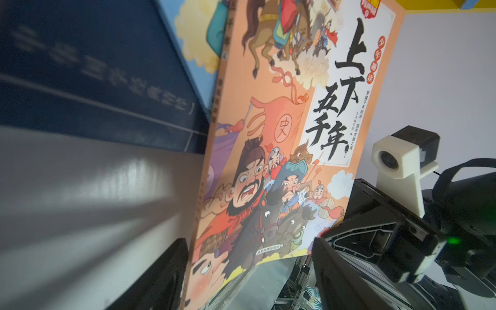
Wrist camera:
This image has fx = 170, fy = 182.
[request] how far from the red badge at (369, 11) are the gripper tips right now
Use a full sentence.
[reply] The distance from the fingertips to the red badge at (369, 11) is 16.2 centimetres.
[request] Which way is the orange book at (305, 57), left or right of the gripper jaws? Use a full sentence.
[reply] To grasp the orange book at (305, 57), the jaws have to slide right.
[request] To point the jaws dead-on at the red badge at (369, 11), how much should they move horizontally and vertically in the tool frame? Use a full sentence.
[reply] The in-plane displacement from the gripper axis to the red badge at (369, 11) amounts to 8.2 centimetres right and 11.3 centimetres up.
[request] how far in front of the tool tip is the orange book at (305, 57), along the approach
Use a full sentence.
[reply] The orange book at (305, 57) lies ahead of the gripper tips, along the gripper axis, by 4.9 centimetres.
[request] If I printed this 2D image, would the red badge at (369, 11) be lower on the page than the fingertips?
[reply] No.
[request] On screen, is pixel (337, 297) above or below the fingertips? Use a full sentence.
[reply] Pixel (337, 297) appears below the fingertips in the picture.
